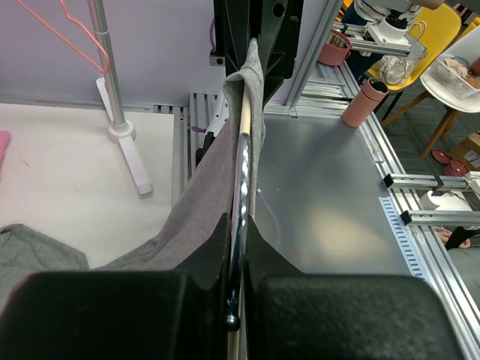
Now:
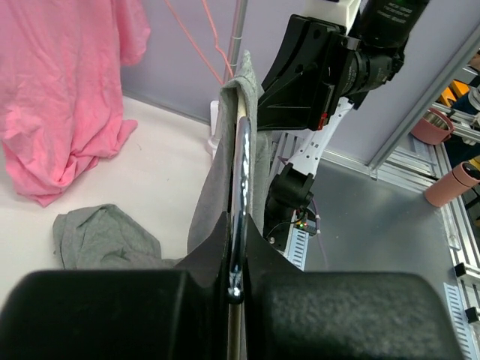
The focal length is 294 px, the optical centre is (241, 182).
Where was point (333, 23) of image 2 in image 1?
out of view
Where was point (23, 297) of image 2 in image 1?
on the gripper
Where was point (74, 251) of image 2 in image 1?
out of view
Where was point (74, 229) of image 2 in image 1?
out of view
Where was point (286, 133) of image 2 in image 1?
[195, 93]
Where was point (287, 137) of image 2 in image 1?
[197, 99]
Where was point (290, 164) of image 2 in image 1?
[210, 133]
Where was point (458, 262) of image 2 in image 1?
[385, 174]
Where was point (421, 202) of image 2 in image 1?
[342, 127]
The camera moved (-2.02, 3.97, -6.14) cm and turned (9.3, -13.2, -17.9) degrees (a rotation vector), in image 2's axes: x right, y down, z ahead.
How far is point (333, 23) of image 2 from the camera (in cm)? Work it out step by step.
Same point in image 1: out of view, so can't triangulate
Estimated depth ≈ 26.9 cm
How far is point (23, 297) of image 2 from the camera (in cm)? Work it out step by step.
Same point in image 1: it moves with the camera, so can't triangulate
Estimated depth ≈ 3.2 cm
